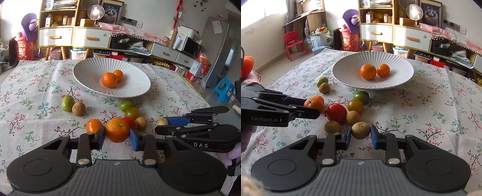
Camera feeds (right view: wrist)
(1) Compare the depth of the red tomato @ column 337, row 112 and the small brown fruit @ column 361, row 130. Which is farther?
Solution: Probably the red tomato.
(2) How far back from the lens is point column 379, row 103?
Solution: Roughly 8.9 inches.
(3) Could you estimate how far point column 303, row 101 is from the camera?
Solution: Estimated at 7.3 inches.
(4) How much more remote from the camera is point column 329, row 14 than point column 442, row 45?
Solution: Close to 23.4 inches.
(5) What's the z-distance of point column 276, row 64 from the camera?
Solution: I'd estimate 60.5 inches.
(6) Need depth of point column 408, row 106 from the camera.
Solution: Looks like 8.5 inches.
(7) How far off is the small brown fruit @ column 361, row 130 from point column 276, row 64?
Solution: Roughly 87.3 inches in a straight line.
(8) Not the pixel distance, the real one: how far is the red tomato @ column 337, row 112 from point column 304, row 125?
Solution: Best guess: 3.1 inches.
